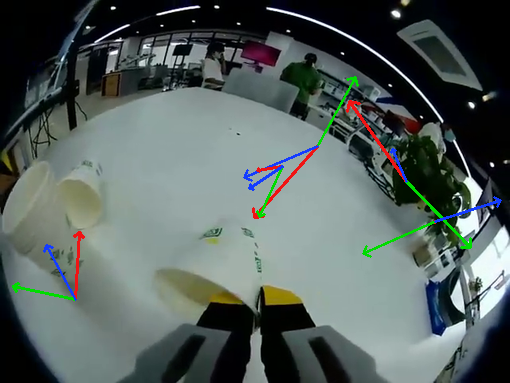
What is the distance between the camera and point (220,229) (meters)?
about 0.126 m

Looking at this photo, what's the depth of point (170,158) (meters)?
about 0.260 m

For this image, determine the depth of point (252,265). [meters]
about 0.102 m

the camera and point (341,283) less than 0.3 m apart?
yes

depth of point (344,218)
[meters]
about 0.301 m

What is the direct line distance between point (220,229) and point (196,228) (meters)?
about 0.075 m

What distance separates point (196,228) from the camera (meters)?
about 0.187 m

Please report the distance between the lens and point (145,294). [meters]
about 0.115 m

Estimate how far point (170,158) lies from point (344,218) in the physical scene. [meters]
about 0.348 m

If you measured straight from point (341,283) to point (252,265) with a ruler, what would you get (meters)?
about 0.168 m

